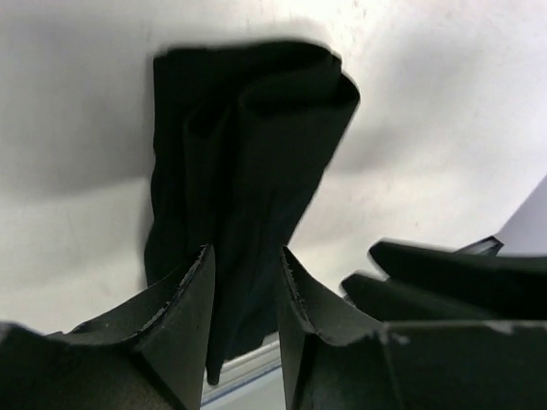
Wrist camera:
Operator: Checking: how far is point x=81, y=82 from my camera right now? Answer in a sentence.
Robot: From the lens, point x=81, y=82 is about 12.6 cm away.
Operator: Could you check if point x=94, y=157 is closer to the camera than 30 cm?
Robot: yes
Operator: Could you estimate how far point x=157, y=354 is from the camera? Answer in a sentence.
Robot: The camera sees point x=157, y=354 at a depth of 6.5 cm.
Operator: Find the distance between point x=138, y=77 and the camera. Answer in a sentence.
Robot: From the lens, point x=138, y=77 is about 13.7 cm away.
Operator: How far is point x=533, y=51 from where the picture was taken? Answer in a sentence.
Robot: Point x=533, y=51 is at a depth of 31.9 cm.
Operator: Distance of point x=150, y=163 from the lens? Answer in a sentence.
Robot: Point x=150, y=163 is at a depth of 16.3 cm.
